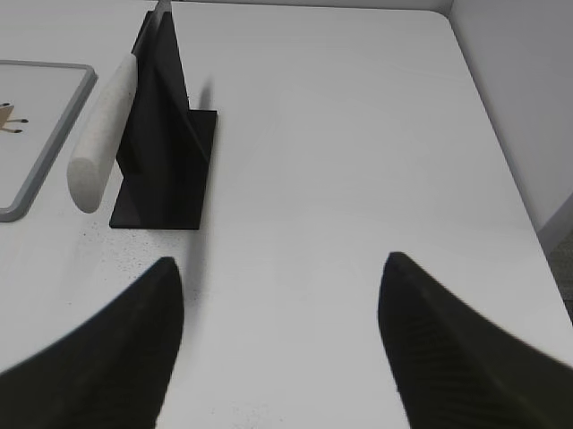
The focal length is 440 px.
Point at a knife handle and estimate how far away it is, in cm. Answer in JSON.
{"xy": [94, 152], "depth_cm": 24.7}
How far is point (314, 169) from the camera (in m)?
0.44
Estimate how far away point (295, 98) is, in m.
0.51
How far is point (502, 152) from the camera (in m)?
0.47
